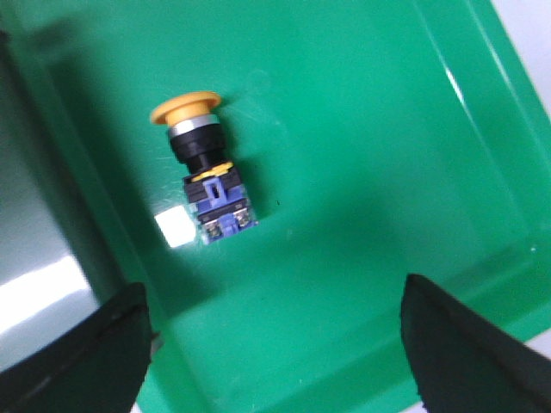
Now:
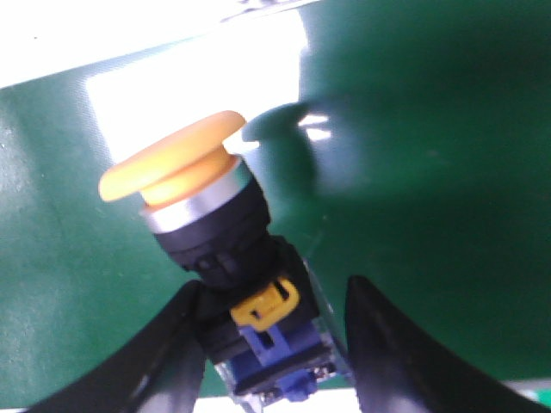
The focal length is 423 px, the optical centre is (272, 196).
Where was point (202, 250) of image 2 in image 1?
moved
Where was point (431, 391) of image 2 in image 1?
on the gripper
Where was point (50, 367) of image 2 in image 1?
out of view
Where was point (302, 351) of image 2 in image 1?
moved
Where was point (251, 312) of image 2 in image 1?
moved
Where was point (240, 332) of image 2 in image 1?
on the gripper
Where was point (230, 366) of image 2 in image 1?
on the gripper
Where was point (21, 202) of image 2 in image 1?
out of view
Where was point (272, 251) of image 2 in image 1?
moved
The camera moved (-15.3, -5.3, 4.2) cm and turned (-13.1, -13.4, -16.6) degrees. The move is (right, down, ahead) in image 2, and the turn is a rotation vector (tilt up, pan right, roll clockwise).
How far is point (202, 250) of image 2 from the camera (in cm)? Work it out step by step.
Same point in image 1: it moved, so can't triangulate
Estimated depth ≈ 9.7 cm
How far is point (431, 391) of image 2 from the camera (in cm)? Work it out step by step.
Same point in image 1: it moves with the camera, so can't triangulate
Estimated depth ≈ 6.5 cm
